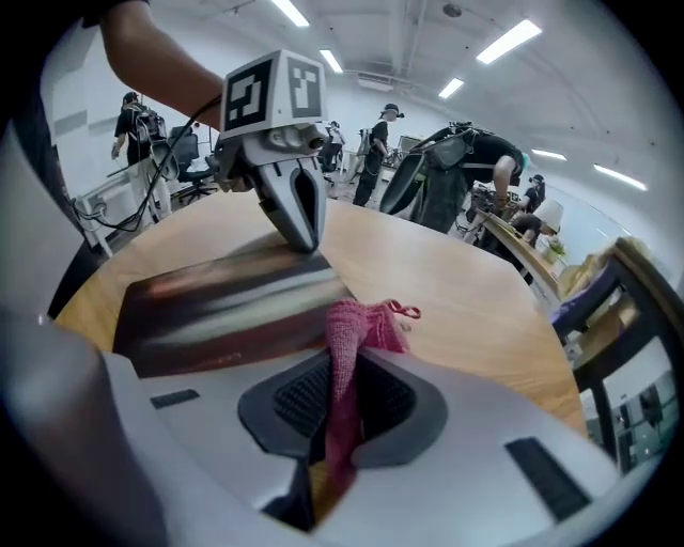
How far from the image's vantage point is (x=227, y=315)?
11.4cm

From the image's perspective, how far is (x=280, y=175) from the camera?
0.14 metres

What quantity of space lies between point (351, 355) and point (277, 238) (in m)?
0.18

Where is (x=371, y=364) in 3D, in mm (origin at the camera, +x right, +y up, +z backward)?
(14, -55, -83)

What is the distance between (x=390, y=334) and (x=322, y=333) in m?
0.05

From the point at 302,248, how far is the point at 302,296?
6.5 centimetres

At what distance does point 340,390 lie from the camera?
82 millimetres

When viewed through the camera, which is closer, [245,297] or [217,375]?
[217,375]

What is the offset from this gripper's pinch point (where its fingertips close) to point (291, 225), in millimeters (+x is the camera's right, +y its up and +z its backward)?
(-52, 98, -56)

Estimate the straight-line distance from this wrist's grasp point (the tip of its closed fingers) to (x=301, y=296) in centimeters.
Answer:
5.9

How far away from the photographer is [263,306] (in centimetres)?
12.9

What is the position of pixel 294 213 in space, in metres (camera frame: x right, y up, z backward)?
(-0.055, 0.058, -0.160)

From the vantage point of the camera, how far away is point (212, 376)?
3.07 inches

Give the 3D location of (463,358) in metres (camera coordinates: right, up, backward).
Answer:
(0.114, -0.089, -0.126)

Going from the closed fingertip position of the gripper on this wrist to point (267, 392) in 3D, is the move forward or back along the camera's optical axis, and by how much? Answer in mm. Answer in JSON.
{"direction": "back", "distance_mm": 56}

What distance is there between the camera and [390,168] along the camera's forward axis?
2.10 metres

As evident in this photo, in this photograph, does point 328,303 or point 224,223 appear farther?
point 224,223

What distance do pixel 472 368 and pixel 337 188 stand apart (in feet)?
11.82

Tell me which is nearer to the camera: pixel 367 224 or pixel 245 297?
pixel 245 297

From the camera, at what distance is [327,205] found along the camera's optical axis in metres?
0.33

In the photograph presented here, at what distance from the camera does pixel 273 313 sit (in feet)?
0.42

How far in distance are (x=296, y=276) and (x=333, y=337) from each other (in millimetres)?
86

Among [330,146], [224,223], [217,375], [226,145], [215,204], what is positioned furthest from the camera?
[330,146]

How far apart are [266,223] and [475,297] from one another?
0.33 meters

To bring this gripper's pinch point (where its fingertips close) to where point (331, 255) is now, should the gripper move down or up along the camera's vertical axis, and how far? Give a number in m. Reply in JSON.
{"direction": "up", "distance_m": 0.069}

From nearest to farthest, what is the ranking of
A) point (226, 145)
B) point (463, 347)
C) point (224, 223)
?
point (226, 145) < point (463, 347) < point (224, 223)

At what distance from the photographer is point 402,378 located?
0.203 ft
